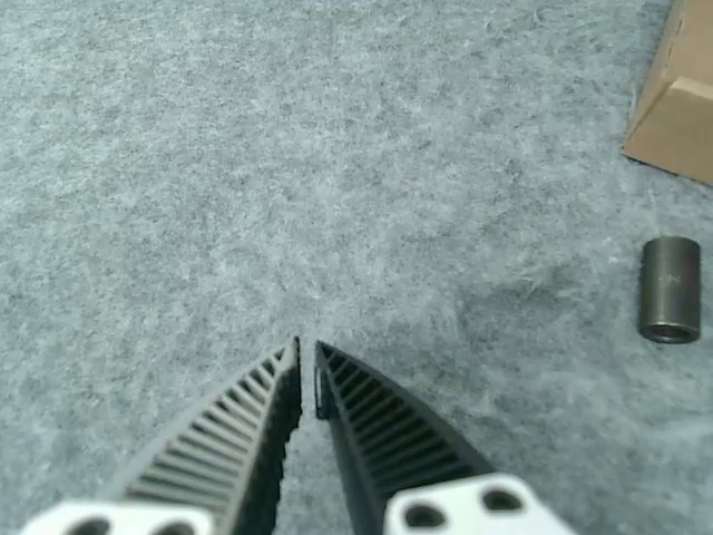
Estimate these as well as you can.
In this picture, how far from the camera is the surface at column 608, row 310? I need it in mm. 178 millimetres
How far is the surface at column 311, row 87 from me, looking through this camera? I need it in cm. 23.1 centimetres
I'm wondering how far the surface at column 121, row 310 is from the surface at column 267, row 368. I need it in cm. 10.1 centimetres
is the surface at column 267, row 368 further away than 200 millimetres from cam nope
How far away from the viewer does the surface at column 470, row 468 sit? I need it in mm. 86 millimetres
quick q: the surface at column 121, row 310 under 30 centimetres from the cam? yep
